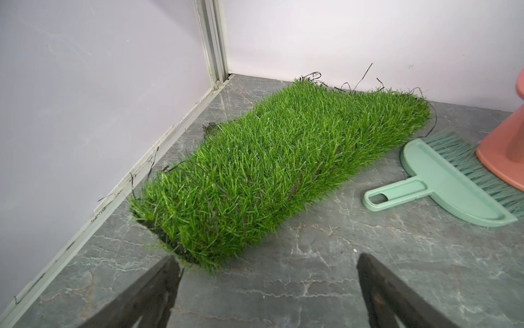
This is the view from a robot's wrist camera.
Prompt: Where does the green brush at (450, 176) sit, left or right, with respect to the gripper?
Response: right

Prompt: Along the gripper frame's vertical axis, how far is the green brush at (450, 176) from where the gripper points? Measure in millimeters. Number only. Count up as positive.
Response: -25

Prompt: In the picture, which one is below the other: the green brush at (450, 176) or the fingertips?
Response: the fingertips

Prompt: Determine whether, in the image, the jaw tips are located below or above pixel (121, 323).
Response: above

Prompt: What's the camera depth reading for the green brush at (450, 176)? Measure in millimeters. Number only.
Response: 217

